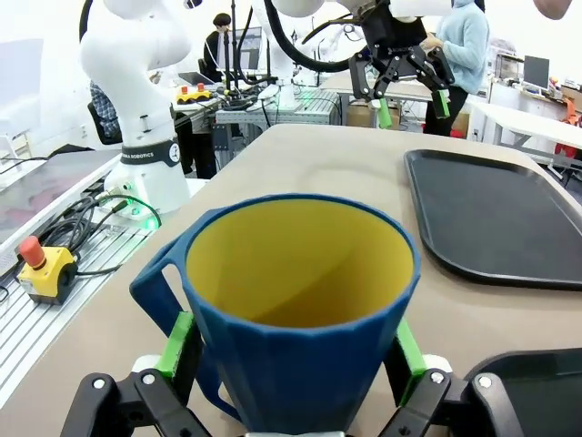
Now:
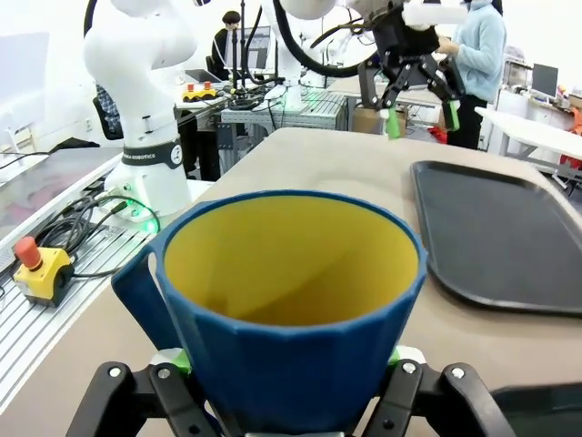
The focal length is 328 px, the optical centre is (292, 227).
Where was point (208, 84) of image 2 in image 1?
[202, 86]
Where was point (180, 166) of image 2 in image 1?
[178, 164]
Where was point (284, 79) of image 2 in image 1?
[276, 79]
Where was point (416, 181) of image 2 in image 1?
[411, 169]
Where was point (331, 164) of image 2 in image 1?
[326, 155]
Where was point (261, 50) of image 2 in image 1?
[253, 51]
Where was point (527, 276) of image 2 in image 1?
[522, 252]
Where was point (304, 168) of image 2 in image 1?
[300, 160]
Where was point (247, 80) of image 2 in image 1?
[240, 81]
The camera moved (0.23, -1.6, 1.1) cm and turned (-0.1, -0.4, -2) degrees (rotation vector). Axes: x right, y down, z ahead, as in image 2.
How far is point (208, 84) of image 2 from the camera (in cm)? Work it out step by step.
Same point in image 1: (202, 86)
Lens distortion: too large to triangulate
Depth ~ 168.6 cm
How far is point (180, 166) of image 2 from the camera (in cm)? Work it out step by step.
Same point in image 1: (178, 164)
Lens distortion: too large to triangulate
Depth ~ 63.8 cm
